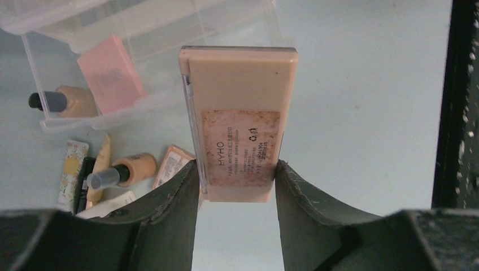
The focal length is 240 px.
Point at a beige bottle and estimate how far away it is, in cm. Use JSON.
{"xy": [134, 167], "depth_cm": 29.3}
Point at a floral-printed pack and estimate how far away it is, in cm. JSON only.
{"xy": [77, 149], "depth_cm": 36.0}
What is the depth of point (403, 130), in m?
0.278
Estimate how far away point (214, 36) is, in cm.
31.3
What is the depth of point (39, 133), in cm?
38.0
